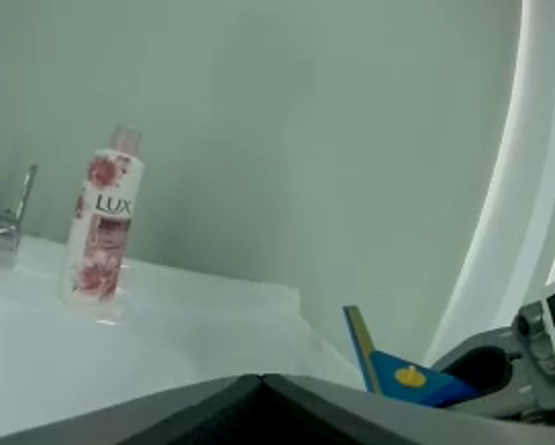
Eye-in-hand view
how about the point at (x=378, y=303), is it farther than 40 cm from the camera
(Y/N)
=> Y.
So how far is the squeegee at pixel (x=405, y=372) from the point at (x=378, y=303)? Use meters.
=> 0.618
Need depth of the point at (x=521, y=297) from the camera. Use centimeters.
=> 95.7
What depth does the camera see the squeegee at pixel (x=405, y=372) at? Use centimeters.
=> 24.3
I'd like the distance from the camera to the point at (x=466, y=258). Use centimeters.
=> 98.5
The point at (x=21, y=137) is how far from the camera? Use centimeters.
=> 41.3
